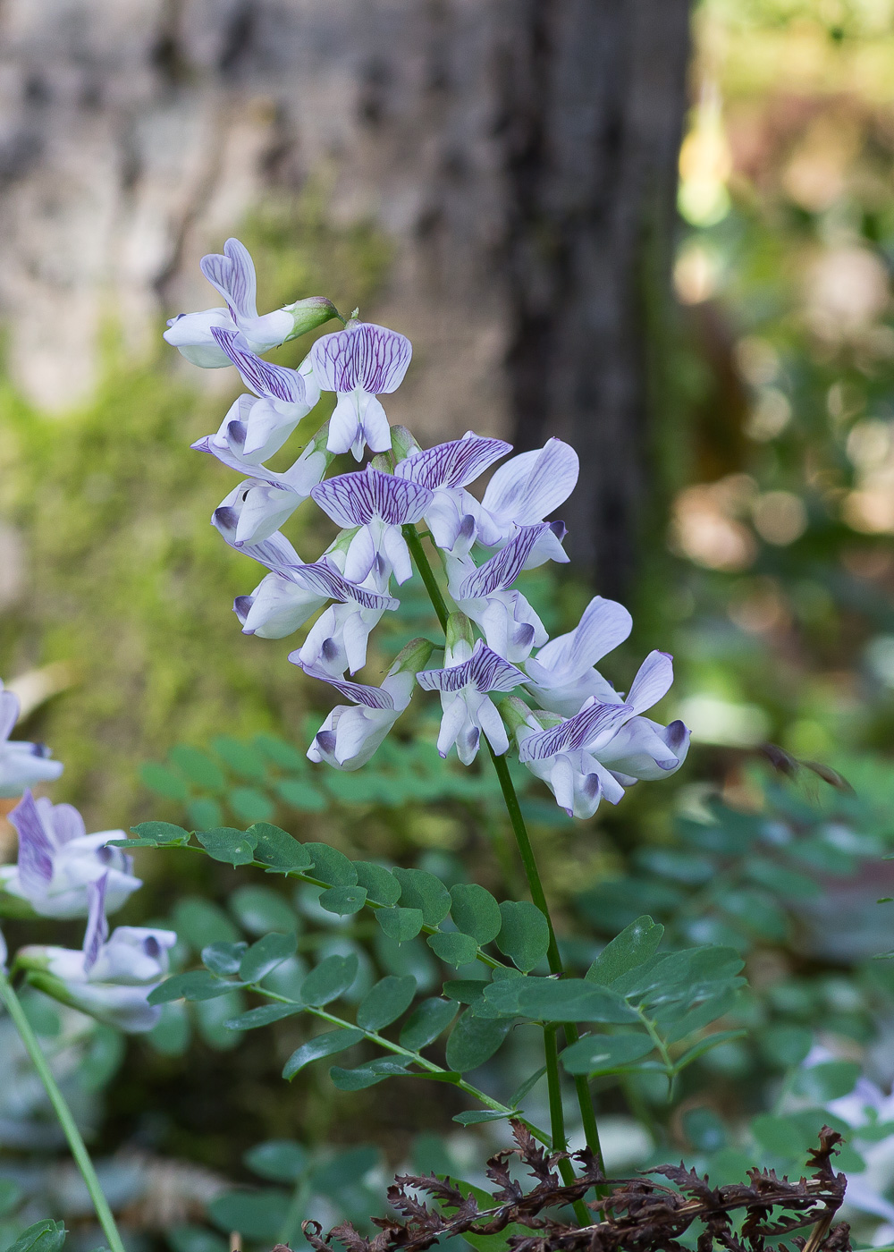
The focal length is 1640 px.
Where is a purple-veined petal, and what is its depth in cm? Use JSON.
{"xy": [371, 498], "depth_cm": 18.1}
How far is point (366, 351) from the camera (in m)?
0.181
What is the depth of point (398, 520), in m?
0.183
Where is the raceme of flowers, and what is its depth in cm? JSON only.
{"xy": [375, 554], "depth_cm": 18.2}
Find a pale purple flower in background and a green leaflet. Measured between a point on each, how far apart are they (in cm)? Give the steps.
Pale purple flower in background: at (240, 312), depth ≈ 18.7 cm
Green leaflet: at (557, 1001), depth ≈ 17.3 cm
Offset in the image plane ≈ 8.3 cm
Depth offset = 18.7 − 17.3 = 1.4 cm
Total distance = √(offset in the image plane² + depth offset²) = √(8.3² + 1.4²) = 8.4 cm
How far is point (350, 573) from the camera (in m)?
0.183
